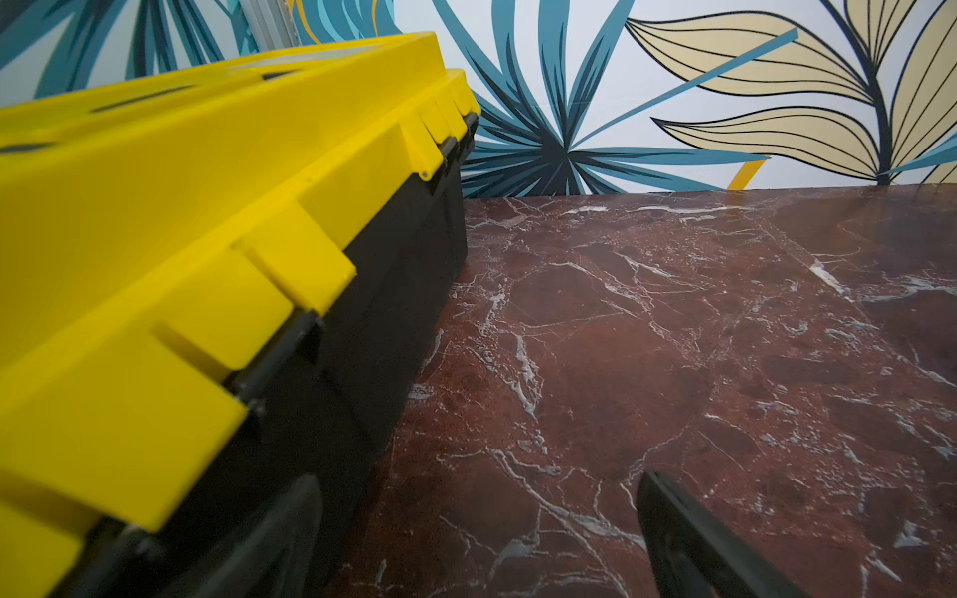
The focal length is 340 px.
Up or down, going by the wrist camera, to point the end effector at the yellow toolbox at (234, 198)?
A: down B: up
B: up
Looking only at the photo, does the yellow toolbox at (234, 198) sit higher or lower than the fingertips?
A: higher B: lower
A: higher
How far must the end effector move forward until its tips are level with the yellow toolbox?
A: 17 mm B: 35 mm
B: 35 mm
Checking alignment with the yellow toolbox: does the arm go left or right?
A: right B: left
B: left
